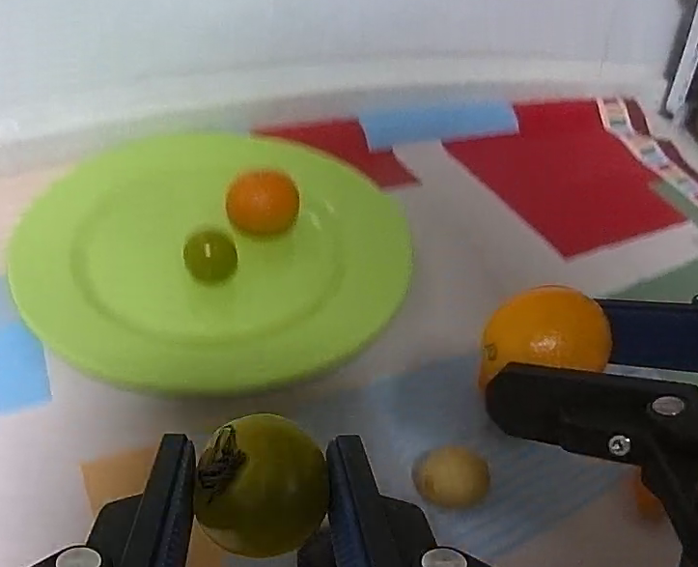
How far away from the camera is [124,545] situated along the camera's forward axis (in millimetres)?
80

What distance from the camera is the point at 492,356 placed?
153mm

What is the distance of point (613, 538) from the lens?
22.8 centimetres

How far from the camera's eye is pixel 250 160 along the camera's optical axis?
0.38 metres

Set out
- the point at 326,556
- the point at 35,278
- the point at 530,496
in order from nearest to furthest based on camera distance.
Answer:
the point at 326,556, the point at 530,496, the point at 35,278

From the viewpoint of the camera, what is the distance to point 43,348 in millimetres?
261

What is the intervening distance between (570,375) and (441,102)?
0.39 meters

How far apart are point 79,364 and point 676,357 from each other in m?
0.23

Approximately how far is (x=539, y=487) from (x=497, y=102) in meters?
0.37

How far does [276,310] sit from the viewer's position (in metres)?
0.30

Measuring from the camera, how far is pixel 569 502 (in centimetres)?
24.0

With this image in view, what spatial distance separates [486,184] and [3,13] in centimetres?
35.4

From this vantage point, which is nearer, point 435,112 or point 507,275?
point 507,275

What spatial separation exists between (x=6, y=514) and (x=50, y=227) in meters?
0.17

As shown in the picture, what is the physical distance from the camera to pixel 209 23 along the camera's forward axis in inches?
14.39

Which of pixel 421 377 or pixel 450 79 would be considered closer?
pixel 421 377

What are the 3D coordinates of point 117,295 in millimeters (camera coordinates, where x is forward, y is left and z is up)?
(289, 119, -6)

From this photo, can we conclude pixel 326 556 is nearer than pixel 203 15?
Yes

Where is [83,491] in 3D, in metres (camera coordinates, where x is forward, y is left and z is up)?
(0.210, 0.105, -0.084)

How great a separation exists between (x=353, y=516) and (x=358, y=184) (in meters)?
0.29

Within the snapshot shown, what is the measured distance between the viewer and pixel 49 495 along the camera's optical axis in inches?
8.08

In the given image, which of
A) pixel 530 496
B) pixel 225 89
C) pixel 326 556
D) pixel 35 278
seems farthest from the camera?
pixel 225 89

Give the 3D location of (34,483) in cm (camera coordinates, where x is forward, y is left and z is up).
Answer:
(20.8, 12.7, -8.2)
